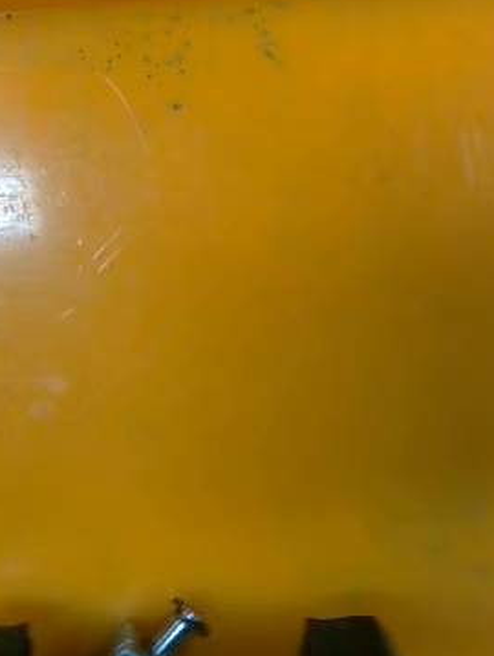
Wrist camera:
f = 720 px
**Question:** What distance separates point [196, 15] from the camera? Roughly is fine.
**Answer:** The camera is 0.10 m from point [196, 15].

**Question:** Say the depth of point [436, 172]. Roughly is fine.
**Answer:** It's roughly 0.11 m from the lens.

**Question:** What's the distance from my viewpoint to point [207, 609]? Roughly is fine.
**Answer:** It's roughly 0.11 m from the lens.

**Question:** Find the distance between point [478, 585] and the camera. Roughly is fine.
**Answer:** Roughly 0.11 m.

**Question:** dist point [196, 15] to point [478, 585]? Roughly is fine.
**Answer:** 0.09 m or so.

